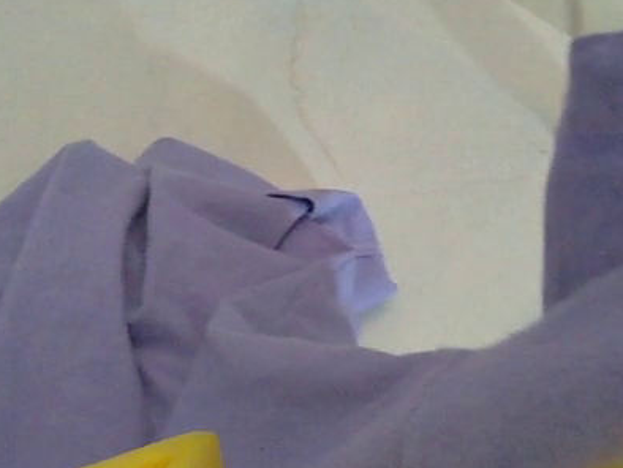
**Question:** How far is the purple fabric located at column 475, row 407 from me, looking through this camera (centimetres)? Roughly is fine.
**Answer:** 8 centimetres.

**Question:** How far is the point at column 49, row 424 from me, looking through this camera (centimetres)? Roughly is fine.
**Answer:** 21 centimetres.

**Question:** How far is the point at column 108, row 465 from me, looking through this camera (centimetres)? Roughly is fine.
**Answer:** 8 centimetres.

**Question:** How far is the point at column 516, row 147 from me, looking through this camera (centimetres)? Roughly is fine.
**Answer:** 45 centimetres.

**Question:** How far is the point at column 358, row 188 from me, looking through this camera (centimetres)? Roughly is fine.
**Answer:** 39 centimetres.

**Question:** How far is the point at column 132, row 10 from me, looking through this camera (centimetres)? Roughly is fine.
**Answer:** 43 centimetres.

